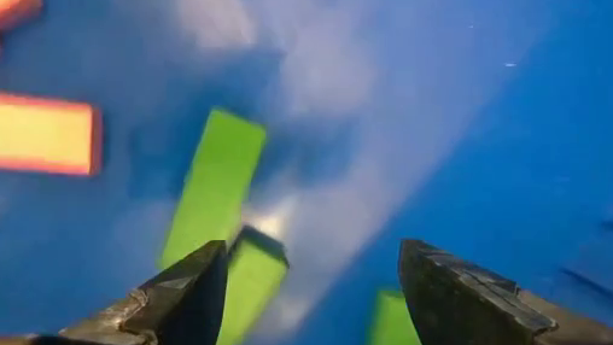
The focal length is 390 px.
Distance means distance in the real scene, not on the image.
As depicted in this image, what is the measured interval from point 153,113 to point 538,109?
17.9 cm

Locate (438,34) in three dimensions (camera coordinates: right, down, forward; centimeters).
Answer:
(5.9, -6.2, 18.1)

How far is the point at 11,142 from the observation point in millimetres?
147

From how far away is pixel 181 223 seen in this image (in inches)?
6.64

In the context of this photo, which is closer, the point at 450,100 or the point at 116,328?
the point at 116,328

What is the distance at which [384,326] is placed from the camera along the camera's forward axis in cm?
19.7

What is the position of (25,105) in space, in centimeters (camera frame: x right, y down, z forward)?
(-11.2, -2.7, 14.9)

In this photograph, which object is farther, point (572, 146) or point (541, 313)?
point (572, 146)

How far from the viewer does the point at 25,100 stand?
0.15 metres

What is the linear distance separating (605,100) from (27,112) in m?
0.26

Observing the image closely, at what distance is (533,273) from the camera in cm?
21.0

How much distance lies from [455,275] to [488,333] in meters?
0.01

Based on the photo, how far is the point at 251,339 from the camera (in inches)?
7.82

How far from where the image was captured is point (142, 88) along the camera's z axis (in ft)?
0.54

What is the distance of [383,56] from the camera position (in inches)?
7.13

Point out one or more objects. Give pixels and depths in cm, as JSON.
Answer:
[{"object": "green blocks", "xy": [217, 185], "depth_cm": 17.0}]

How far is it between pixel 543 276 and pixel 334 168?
0.13 m

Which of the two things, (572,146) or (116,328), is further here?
(572,146)
